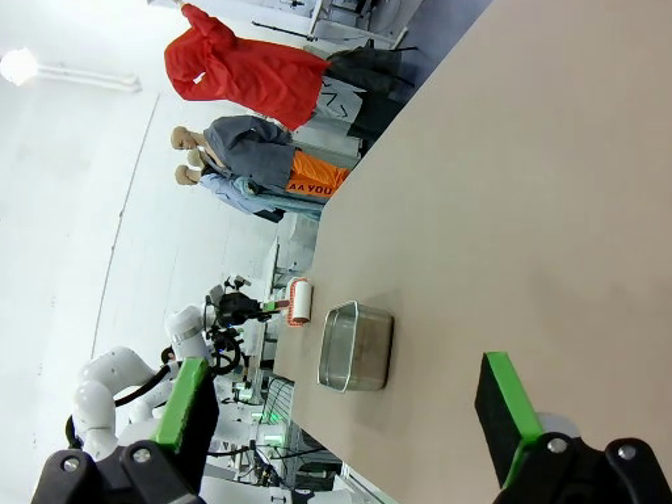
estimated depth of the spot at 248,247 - 474.5 centimetres.
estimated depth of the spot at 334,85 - 261.6 centimetres.
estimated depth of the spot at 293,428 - 207.8 centimetres.
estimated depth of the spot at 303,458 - 208.6 centimetres.
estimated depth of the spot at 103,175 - 431.0 centimetres.
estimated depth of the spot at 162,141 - 456.2 centimetres.
